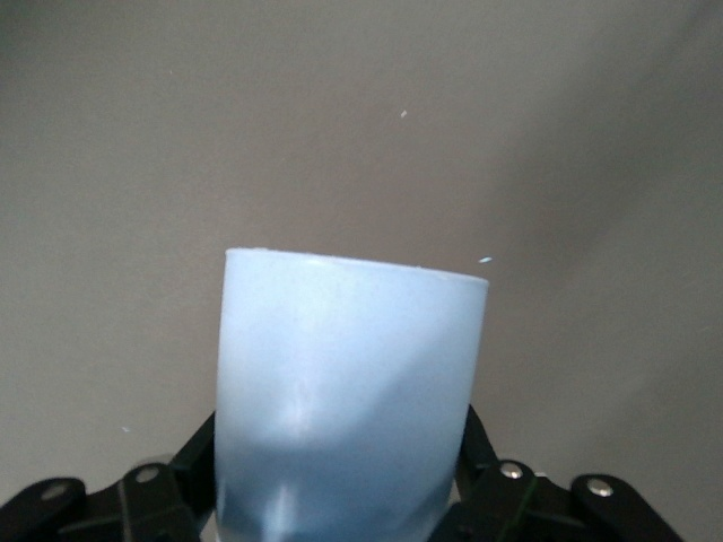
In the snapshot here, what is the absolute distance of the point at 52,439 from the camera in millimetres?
457

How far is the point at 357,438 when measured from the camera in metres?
0.103

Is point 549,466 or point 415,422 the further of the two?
point 549,466

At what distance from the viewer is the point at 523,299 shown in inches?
15.96

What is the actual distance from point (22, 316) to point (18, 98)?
0.205 m

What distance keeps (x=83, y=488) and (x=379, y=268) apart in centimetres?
8.9

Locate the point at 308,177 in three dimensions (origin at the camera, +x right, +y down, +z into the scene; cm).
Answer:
(-5.0, -8.4, 38.9)

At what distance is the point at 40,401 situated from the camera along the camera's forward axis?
17.64 inches

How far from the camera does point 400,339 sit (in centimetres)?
10.1

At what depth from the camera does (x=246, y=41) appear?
366 millimetres

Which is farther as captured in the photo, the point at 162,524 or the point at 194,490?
the point at 194,490

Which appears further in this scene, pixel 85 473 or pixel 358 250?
pixel 85 473

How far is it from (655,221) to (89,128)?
20.09 inches

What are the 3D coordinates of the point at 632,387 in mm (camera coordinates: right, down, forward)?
(258, 112, 419)

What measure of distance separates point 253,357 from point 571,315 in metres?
0.371

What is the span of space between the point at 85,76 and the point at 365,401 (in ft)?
1.375

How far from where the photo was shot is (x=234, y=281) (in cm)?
11.3

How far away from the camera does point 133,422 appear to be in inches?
17.71

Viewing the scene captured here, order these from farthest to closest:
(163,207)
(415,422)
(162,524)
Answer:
(163,207) > (415,422) > (162,524)

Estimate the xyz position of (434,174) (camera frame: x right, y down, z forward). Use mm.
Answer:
(61, -86, 384)

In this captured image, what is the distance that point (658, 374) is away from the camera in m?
0.416

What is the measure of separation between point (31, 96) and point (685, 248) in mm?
598

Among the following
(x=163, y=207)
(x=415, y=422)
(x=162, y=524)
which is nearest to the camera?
(x=162, y=524)
